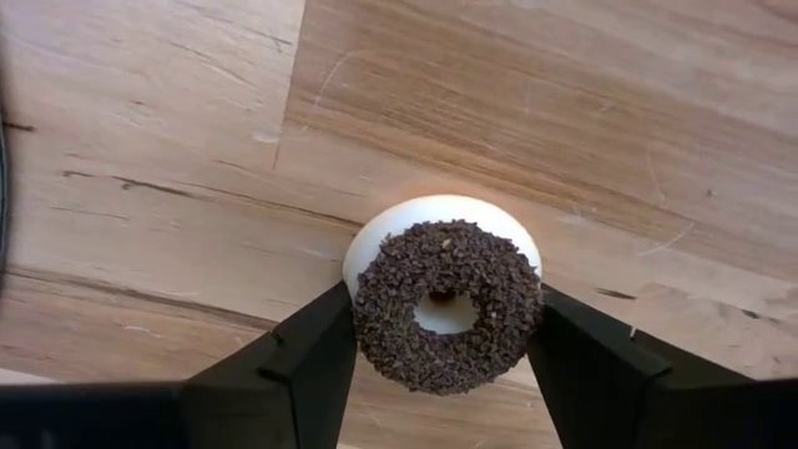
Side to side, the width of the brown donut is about 4.2 centimetres.
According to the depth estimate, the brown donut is 8.8 centimetres from the camera.
